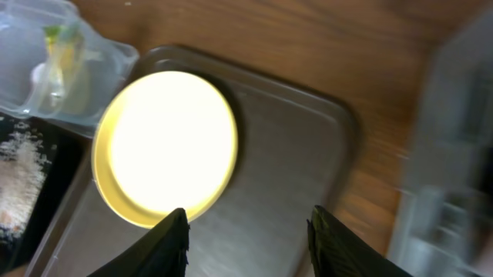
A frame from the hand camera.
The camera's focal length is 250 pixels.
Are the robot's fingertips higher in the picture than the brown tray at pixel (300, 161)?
no

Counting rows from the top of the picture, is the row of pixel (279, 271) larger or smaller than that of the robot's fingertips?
larger

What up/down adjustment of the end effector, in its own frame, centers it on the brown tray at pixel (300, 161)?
0.064 m down

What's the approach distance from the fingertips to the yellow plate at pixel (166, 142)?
0.206 m

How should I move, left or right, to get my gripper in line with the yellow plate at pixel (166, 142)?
left

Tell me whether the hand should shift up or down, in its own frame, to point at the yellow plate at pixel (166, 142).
down

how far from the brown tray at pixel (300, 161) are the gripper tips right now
0.185 m

